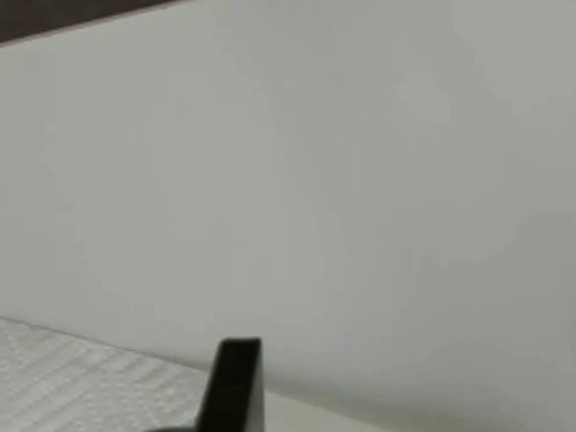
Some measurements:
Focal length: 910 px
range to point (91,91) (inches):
14.3
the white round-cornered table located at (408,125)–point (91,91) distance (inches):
4.9
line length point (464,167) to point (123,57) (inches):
5.4
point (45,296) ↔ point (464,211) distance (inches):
6.4
